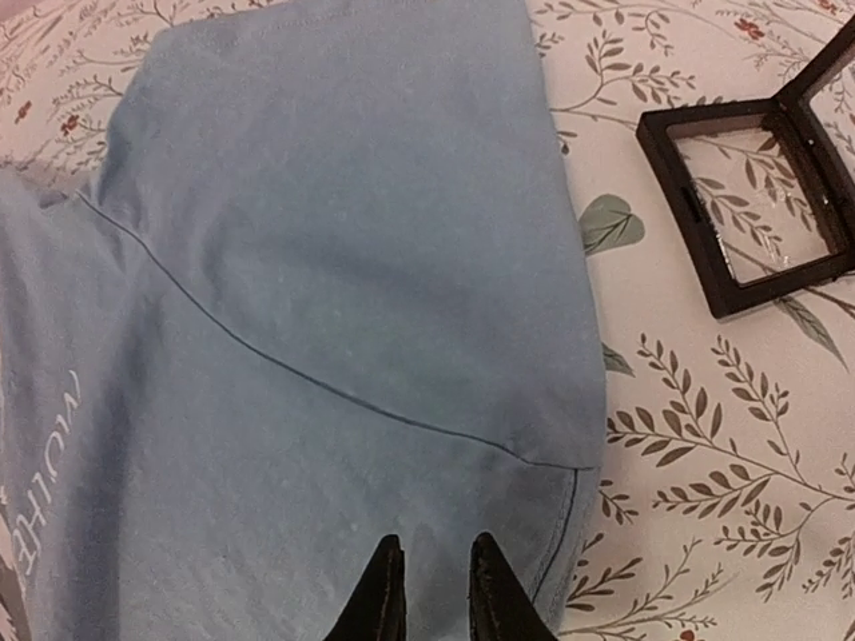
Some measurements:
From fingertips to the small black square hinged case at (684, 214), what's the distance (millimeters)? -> 117
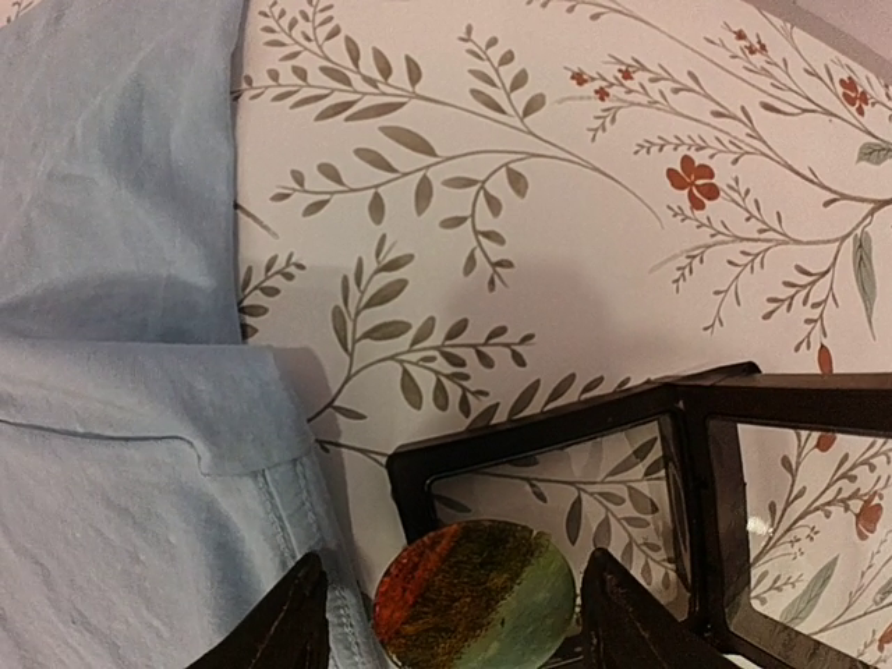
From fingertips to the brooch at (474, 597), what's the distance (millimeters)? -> 8
